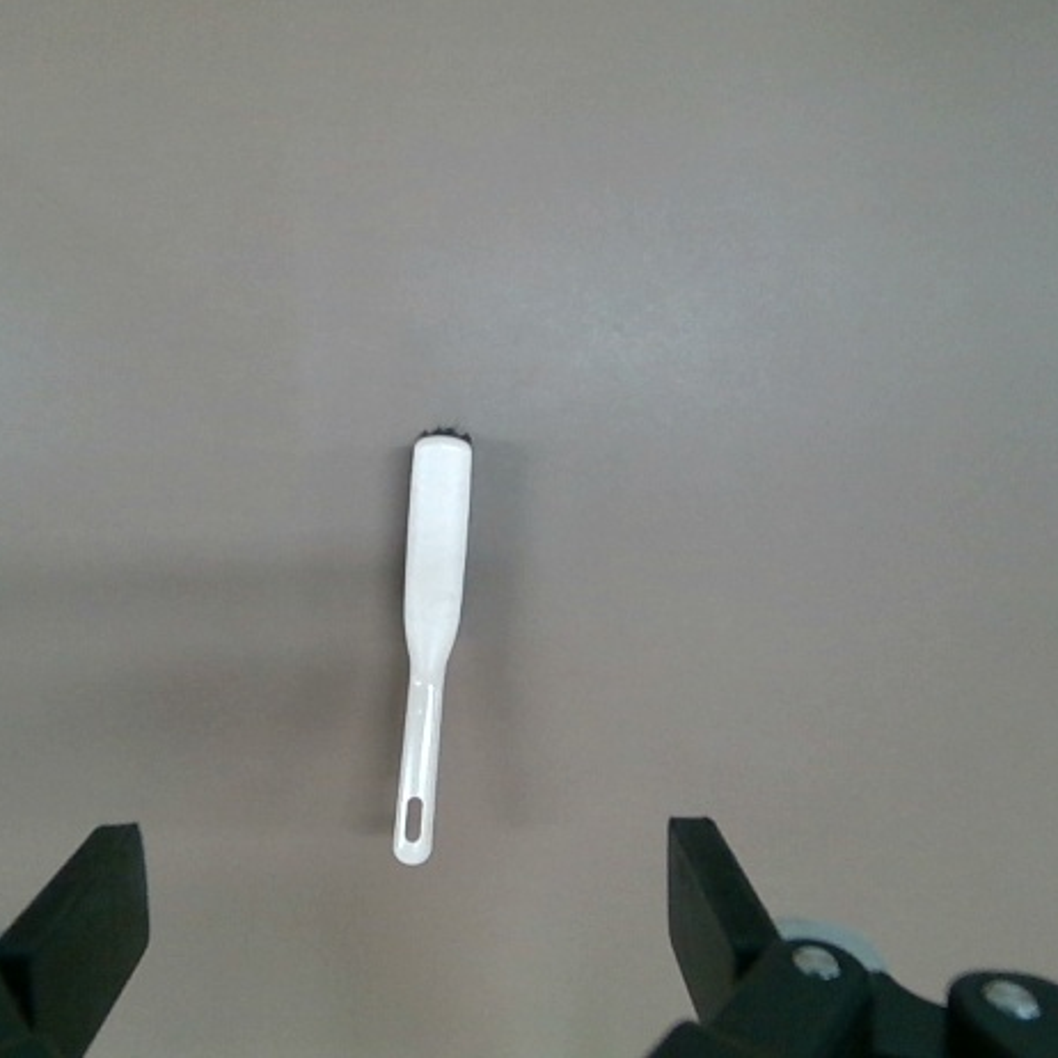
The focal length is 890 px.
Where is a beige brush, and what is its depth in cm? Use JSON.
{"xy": [433, 559], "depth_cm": 58.2}
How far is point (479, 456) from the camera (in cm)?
62.4
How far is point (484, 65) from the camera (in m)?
0.60
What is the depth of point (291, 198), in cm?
60.9
